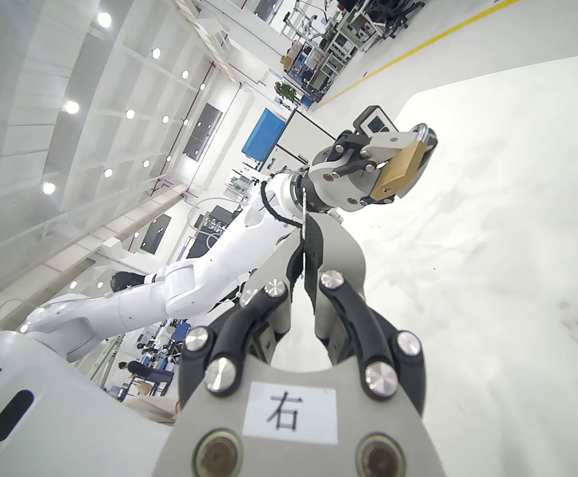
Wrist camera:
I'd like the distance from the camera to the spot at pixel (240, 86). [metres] 5.64 m.
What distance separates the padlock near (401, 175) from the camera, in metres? 0.15 m.
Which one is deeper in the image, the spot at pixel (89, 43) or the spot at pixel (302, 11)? The spot at pixel (302, 11).
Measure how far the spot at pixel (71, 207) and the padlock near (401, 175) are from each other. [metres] 5.89 m.
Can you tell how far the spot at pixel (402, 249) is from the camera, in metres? 0.37 m.
